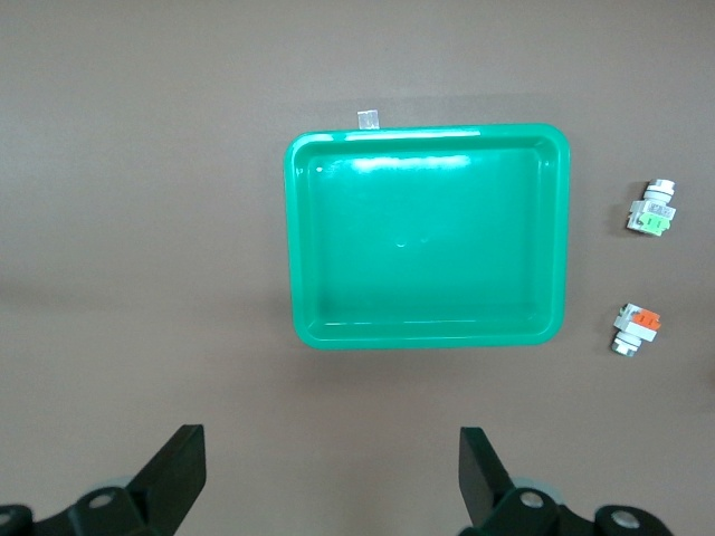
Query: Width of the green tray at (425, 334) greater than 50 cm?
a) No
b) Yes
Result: a) No
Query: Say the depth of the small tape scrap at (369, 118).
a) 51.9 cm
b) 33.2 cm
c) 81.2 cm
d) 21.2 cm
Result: a) 51.9 cm
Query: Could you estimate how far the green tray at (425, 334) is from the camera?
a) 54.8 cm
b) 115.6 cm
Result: a) 54.8 cm
